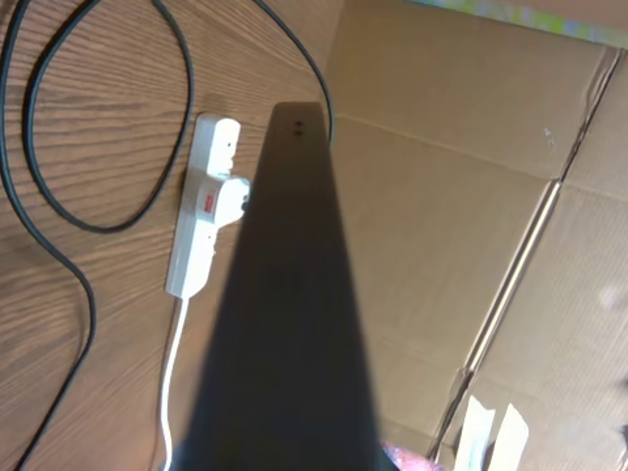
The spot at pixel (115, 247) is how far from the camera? roughly 14.5 inches
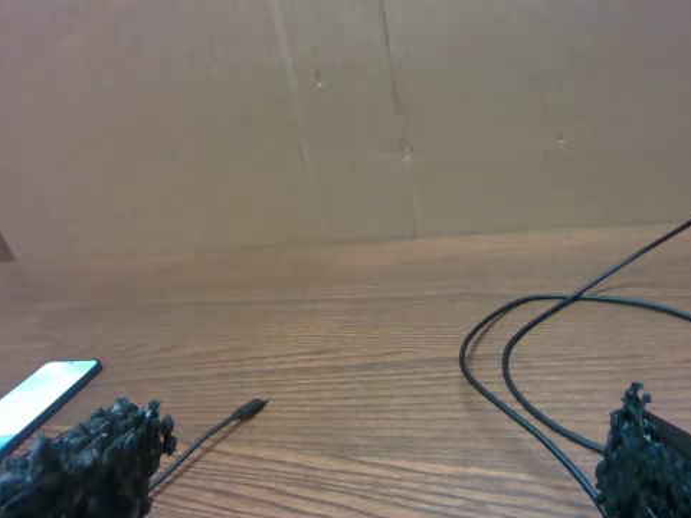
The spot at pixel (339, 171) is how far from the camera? roughly 25.6 inches
